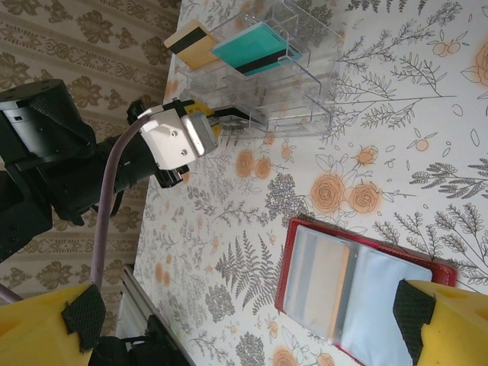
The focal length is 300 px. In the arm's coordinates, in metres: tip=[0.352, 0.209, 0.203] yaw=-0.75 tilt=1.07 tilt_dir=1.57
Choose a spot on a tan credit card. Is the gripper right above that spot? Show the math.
Tan credit card: pixel (192, 43)
Going straight down, the gripper lands at: (457, 273)
Gap right in the picture ≈ -0.194 m
Gap up in the picture ≈ 0.262 m
Picture right, in the arm's axes = (cos(yaw), sin(yaw)) = (cos(-0.75), sin(-0.75)) = (0.732, -0.682)
Picture up, in the arm's axes = (-sin(yaw), cos(yaw)) = (0.682, 0.732)
Move = gap right × picture right + gap up × picture up = -0.194 × (0.732, -0.682) + 0.262 × (0.682, 0.732) = (0.037, 0.324) m
New position = tip + move = (0.352, 0.209) + (0.037, 0.324) = (0.389, 0.533) m
Length of the move = √(0.037² + 0.324²) = 0.326 m
Lined up (within 0.02 m)? 0.326 ≥ 0.02, so no
